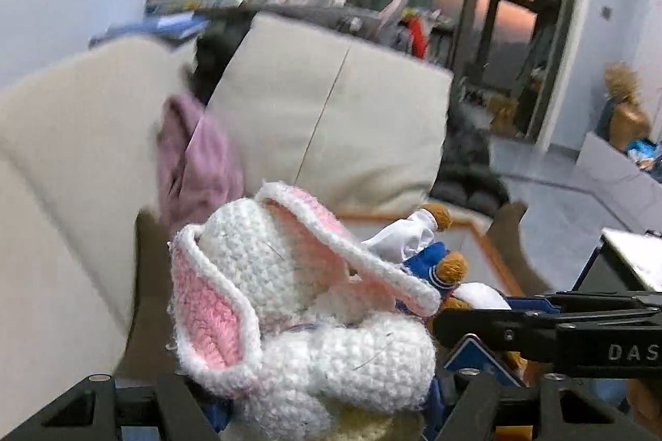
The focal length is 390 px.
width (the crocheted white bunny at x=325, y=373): 61 mm
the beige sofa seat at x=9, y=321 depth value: 235 mm
